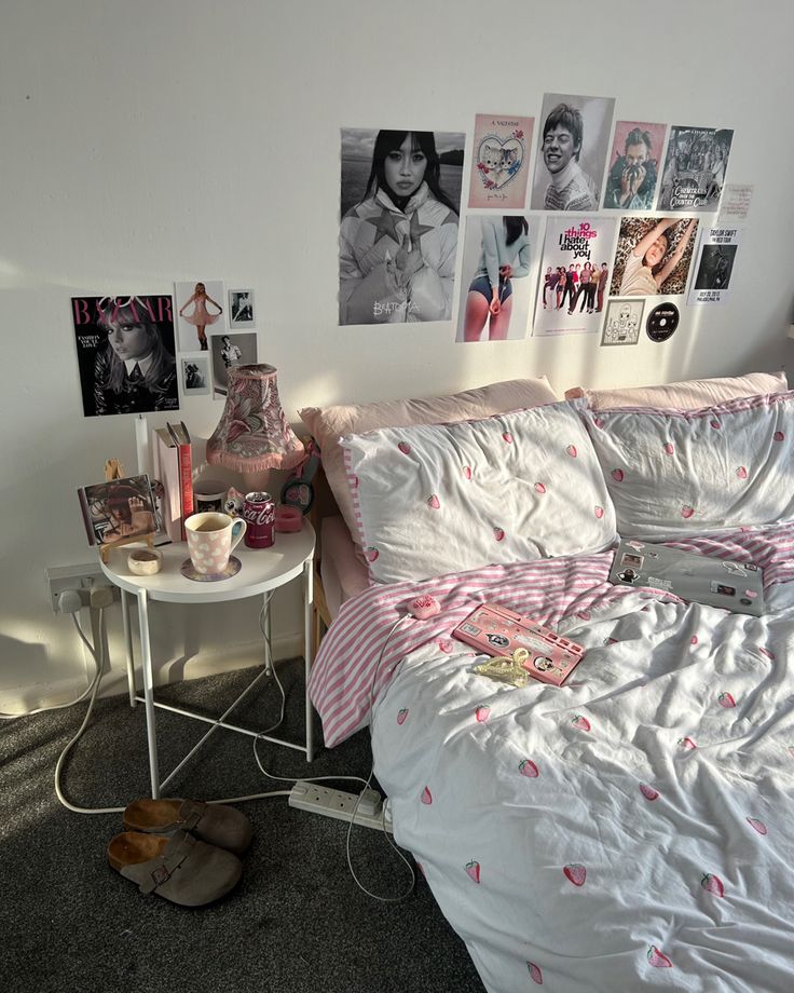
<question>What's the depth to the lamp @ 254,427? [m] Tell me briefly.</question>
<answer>Around 2.54 metres.</answer>
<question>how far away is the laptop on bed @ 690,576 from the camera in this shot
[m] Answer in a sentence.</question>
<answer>I'd estimate 2.59 metres.</answer>
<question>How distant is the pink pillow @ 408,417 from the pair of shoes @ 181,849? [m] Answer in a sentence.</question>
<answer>My estimate is 1.11 metres.</answer>
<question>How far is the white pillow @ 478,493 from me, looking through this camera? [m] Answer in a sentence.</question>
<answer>The white pillow @ 478,493 sits about 2.57 metres away.</answer>
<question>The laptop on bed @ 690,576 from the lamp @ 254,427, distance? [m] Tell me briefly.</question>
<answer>Around 1.05 metres.</answer>
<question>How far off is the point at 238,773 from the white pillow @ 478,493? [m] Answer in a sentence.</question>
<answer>It's about 0.86 metres.</answer>
